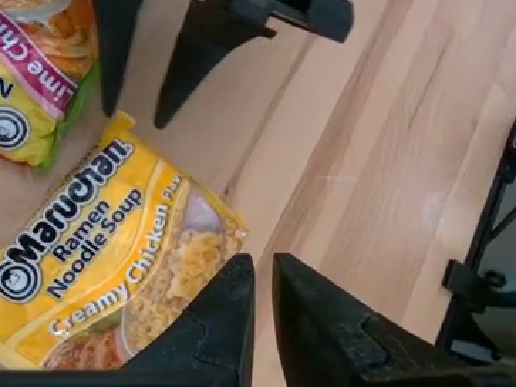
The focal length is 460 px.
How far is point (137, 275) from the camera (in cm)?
24.6
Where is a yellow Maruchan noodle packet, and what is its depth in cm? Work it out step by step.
Pixel: (78, 293)
Edges: (5, 363), (187, 175)
Size in the image = sqrt((187 - 5)**2 + (363 - 175)**2) = 262 px
Real size ~ 13.2 cm
Distance from the camera = focal length * real size / size in the image = 460 * 13.2 / 262 = 23.2 cm
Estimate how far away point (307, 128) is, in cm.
33.8
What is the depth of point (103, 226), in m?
0.241
